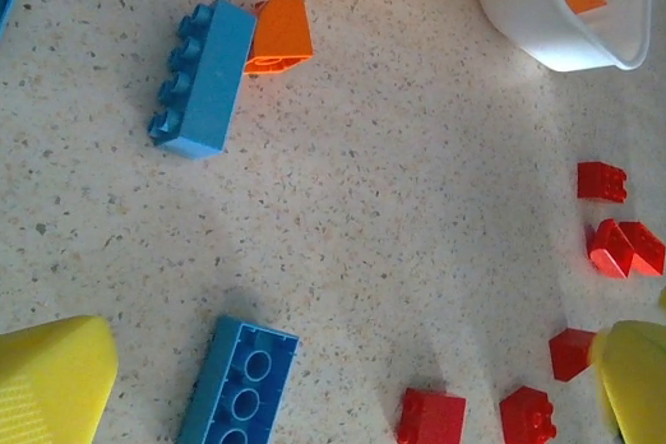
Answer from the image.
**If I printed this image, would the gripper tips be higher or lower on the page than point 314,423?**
higher

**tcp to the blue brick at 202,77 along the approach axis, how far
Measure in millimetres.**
125 mm

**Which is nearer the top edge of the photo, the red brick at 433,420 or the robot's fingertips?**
the robot's fingertips

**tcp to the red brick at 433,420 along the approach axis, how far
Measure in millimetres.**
119 mm

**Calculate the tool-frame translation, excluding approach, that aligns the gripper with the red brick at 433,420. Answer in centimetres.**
right 4.4 cm, then down 18.9 cm

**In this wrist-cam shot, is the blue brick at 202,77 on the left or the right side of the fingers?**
left

